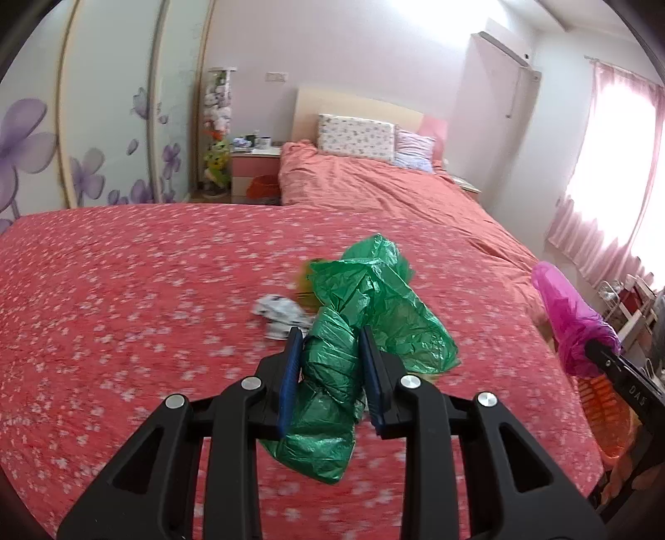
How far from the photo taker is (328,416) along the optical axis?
8.9 cm

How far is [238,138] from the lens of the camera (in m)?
1.823

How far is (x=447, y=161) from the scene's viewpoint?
2424 mm

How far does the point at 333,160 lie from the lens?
177.1 centimetres

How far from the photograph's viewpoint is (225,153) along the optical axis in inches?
72.83

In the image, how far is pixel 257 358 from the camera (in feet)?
0.712

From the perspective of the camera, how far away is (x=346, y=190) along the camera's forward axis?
1332 millimetres

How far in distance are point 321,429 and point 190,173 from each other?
2.419 metres

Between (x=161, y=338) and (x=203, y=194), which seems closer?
(x=161, y=338)

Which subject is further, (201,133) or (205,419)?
(201,133)

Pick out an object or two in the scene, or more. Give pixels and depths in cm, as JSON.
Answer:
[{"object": "nightstand", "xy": [253, 170], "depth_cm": 185.4}, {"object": "white patterned wrapper", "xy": [280, 313], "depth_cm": 25.4}, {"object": "red floral bedspread", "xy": [124, 312], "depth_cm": 21.1}, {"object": "crumpled green plastic bag", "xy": [374, 299], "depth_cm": 13.0}]

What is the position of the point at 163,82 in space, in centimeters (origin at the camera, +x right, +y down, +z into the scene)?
(-104.0, -117.1, 100.1)

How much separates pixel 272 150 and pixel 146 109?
109.7 cm

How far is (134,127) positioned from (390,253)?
1.539 metres

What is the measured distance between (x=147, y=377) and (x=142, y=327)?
0.060 m

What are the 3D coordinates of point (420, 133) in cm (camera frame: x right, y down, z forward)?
(86.1, -133.7, 211.8)

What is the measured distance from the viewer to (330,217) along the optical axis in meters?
0.460
